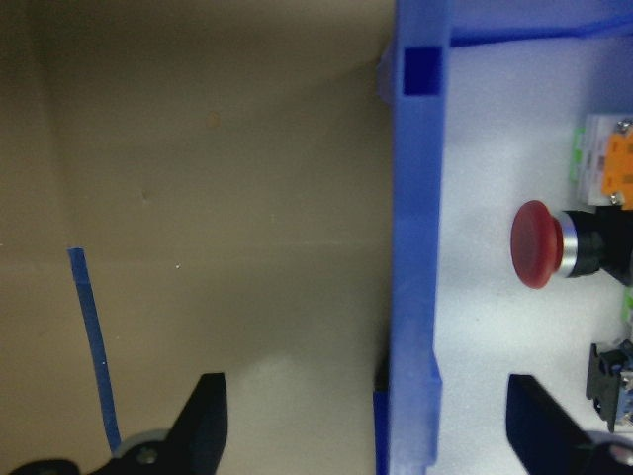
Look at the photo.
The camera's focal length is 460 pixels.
depth of the red mushroom button at x=539, y=245 (millimetres) = 189
depth of the surface at x=616, y=204 (millimetres) = 183
depth to the surface at x=235, y=151 (millimetres) = 244
the surface at x=85, y=134 camera distance (millimetres) = 248
